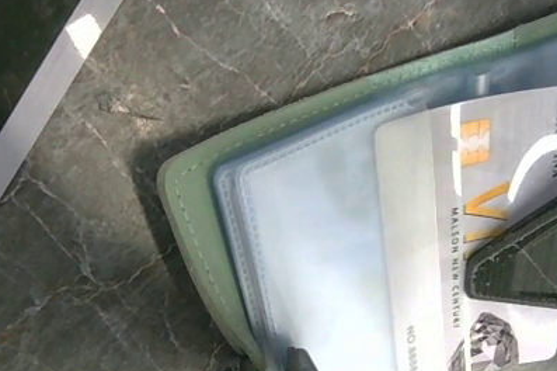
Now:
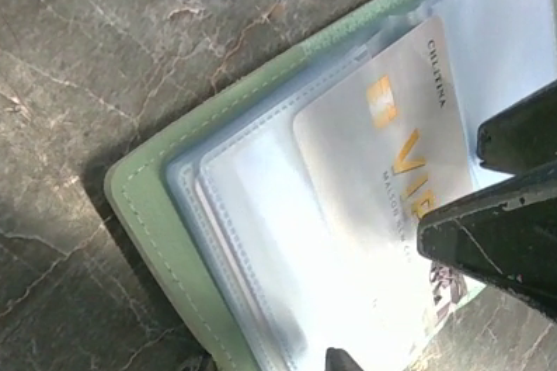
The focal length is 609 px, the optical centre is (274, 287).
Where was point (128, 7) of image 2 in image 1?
[292, 5]
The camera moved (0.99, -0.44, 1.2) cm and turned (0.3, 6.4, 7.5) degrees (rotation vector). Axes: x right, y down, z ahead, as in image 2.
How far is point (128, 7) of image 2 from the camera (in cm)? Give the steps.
In image 1: (292, 5)
Lens distortion: small
Without the rotation = (292, 5) rotated by (-0.3, -6.4, -7.5) degrees = (187, 12)
Disparity in x = 187 − 128 = 59 px
Pixels from centre = 187 − 274 = -87 px
Depth = (focal length × move right − pixels from centre × move ahead) / disparity = (609 × 0.99 − (-87) × 1.2) / 59 = (602.91 − (-104.4)) / 59 = 707.31 / 59 = 12.0 cm
